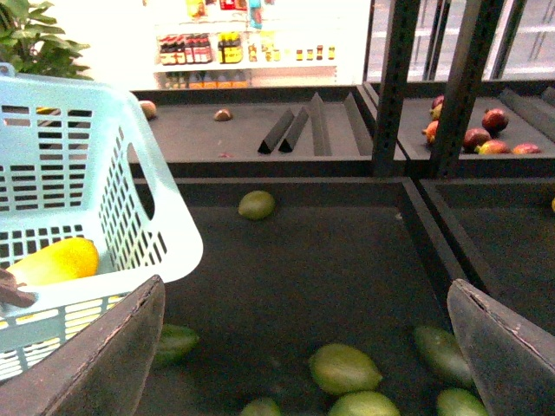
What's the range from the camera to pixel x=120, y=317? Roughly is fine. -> 8 centimeters
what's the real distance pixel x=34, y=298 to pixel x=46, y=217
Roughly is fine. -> 30 centimeters
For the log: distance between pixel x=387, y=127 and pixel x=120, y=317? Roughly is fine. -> 83 centimeters
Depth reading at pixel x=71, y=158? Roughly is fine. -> 43 centimeters
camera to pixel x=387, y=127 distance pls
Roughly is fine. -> 82 centimeters
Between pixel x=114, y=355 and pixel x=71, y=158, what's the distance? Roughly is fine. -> 43 centimeters
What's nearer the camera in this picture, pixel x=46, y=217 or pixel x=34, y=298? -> pixel x=34, y=298
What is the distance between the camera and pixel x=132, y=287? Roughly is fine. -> 24 centimeters
